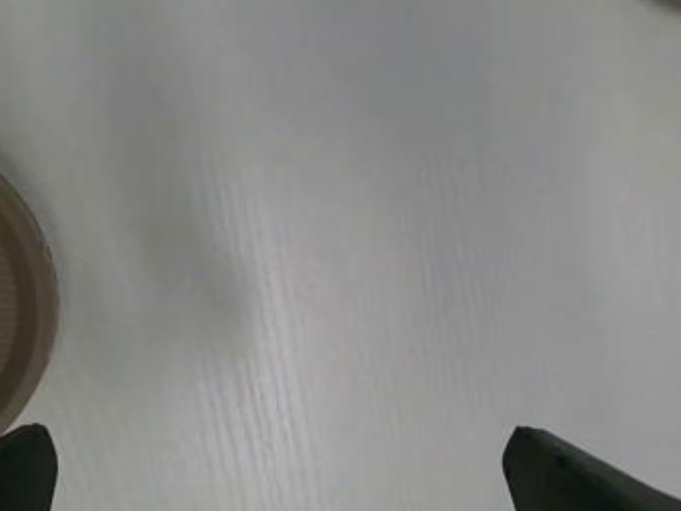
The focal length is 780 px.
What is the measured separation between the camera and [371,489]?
0.299m

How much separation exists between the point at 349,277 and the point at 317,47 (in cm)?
8.1

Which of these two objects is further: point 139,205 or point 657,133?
point 657,133

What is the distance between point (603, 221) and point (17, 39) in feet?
0.740

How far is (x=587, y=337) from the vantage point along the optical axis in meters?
0.323

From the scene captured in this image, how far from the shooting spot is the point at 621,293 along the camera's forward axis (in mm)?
326

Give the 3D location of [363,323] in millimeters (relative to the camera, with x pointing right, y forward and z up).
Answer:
(8, 293, -26)

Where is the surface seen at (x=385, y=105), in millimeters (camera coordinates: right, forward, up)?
(16, 289, 53)

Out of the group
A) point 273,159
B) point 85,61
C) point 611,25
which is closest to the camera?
point 85,61

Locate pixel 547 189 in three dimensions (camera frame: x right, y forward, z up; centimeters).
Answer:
(8.0, 31.2, 2.5)

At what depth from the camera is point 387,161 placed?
291mm

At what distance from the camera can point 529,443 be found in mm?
142

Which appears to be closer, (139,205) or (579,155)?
(139,205)

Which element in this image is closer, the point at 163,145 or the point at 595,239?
the point at 163,145

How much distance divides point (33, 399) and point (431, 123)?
173 mm

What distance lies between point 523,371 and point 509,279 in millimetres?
38

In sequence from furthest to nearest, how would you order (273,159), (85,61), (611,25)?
(611,25)
(273,159)
(85,61)

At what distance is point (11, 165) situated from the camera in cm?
25.1

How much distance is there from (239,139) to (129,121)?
0.123 feet

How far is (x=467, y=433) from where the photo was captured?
0.310 metres

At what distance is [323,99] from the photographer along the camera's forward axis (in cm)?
28.2

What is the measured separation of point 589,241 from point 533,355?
1.99 inches

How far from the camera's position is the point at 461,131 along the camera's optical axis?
299mm
